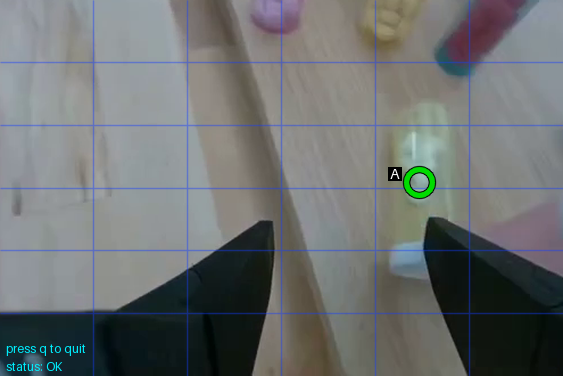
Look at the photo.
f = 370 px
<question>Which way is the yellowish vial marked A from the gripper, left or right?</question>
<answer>Right.</answer>
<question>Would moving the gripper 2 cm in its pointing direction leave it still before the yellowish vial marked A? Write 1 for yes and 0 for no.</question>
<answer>1</answer>
